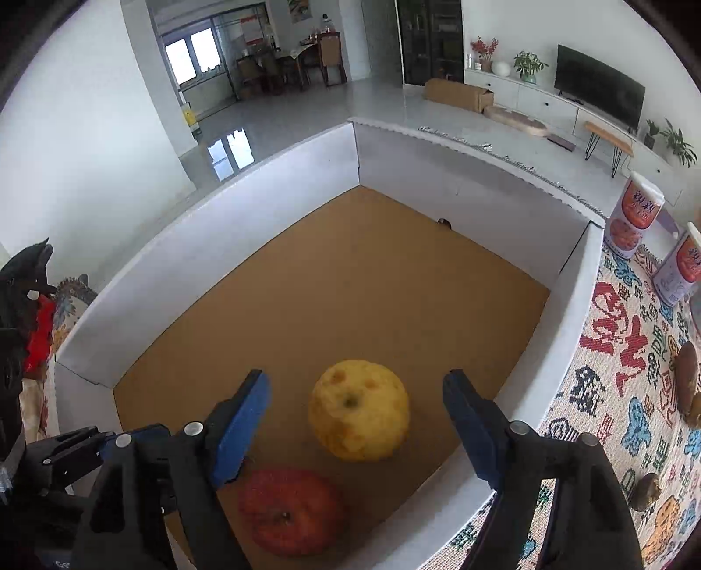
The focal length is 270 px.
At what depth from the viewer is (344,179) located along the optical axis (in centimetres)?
33.0

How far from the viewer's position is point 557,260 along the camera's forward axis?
204mm

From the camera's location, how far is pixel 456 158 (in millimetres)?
228

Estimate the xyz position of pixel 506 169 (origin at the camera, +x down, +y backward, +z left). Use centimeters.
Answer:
(-11.9, -19.3, -13.6)

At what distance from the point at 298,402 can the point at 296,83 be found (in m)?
4.42

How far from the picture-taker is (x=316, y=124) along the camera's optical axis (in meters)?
2.02

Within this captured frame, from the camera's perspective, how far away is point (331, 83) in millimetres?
3023

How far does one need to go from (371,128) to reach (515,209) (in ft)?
0.62

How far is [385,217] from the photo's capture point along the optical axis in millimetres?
305

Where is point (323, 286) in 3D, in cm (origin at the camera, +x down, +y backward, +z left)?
(-1.5, -25.9, 2.9)

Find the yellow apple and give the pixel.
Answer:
[359, 410]

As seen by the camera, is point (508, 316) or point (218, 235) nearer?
point (508, 316)

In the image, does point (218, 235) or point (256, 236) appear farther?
point (256, 236)

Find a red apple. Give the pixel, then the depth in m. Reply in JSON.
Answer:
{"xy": [291, 511], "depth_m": 0.109}

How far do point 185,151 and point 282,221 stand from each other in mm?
3120

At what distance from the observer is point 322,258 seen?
11.03 inches

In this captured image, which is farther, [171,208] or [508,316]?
[171,208]

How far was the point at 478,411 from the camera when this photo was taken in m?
0.08
